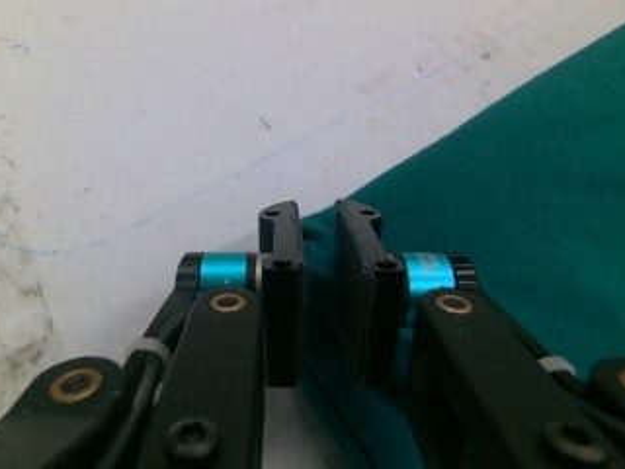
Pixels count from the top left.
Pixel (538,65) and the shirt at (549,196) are 7 cm apart.
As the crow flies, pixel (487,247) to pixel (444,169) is 3 cm.
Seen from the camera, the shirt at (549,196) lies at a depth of 13 cm.
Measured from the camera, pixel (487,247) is 11 cm away.
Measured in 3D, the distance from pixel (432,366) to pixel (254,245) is 6 cm.
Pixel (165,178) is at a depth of 13 cm.
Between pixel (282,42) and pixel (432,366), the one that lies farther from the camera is pixel (282,42).
